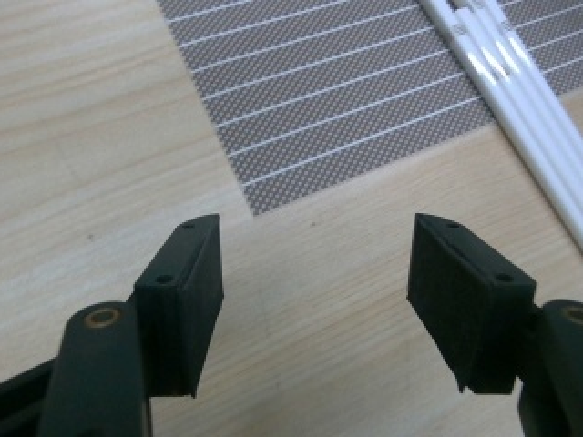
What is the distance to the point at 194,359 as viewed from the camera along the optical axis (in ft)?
0.25

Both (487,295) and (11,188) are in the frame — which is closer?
(487,295)

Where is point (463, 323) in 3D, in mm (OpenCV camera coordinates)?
(33, 20, 76)

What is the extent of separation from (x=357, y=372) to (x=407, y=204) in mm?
63

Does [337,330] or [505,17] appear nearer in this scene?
[337,330]

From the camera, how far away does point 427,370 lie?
134mm

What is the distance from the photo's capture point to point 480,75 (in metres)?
0.16

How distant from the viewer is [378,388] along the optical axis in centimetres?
13.0

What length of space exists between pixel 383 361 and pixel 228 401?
0.172 ft

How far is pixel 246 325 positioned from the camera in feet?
0.43

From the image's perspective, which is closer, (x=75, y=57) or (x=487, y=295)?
(x=487, y=295)

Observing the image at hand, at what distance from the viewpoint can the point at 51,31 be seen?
0.493 feet

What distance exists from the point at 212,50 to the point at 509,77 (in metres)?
0.12

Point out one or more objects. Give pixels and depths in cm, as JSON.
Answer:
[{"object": "striped placemat", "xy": [330, 101], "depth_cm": 15.8}]

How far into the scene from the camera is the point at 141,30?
15.5 cm

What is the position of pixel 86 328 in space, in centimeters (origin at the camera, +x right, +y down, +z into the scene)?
(-3.4, 1.8, 6.5)

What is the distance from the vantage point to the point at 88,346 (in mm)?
61

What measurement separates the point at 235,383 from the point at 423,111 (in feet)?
0.41
